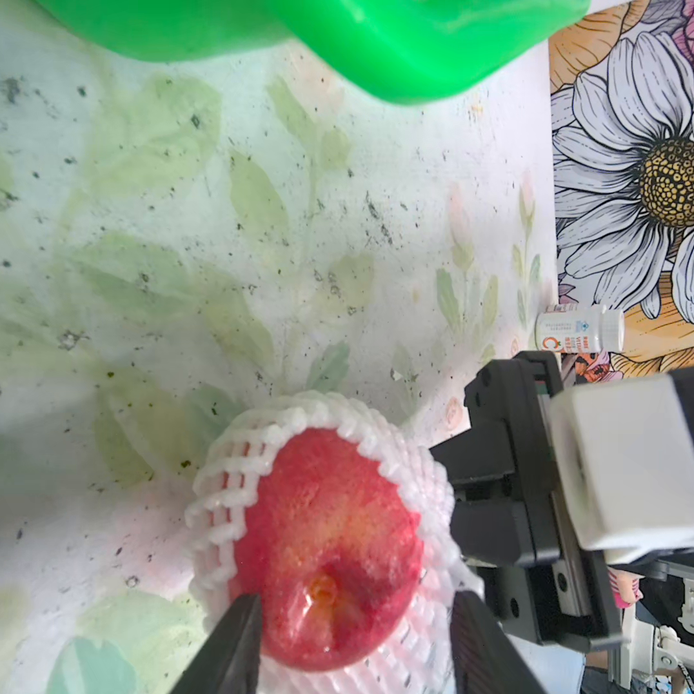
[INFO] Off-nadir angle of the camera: 52°
